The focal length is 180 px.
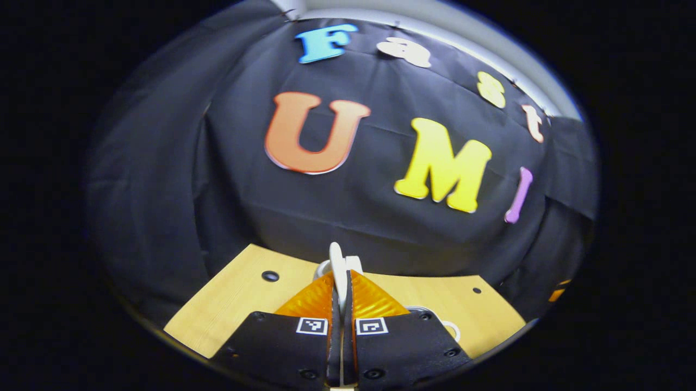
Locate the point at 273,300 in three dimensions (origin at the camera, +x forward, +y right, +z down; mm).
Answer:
(315, -178, 278)

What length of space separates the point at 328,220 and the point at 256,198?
0.232 metres

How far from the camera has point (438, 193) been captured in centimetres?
48.1

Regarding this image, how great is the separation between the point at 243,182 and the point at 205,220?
0.237m

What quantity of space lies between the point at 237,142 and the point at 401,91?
53.3 cm

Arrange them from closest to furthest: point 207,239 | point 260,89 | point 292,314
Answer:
point 292,314, point 260,89, point 207,239

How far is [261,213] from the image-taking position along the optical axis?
0.477m

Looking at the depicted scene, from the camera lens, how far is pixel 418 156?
0.458 m

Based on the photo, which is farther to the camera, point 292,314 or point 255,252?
point 255,252

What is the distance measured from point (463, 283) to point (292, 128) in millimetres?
947

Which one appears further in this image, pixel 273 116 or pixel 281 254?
pixel 281 254

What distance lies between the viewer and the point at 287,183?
466mm

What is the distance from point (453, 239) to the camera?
519mm

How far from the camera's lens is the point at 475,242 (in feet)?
1.747

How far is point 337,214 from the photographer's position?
0.491 meters

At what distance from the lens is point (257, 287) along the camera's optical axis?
0.339m

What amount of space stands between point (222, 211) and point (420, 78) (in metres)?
0.844

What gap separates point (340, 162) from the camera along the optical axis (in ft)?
1.528

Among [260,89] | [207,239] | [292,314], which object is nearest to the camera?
[292,314]

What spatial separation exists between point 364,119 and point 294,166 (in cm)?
25.2

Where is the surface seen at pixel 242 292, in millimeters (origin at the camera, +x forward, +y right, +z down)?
(295, -250, 257)

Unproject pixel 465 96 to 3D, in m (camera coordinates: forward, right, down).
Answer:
(0.422, 0.443, -0.432)
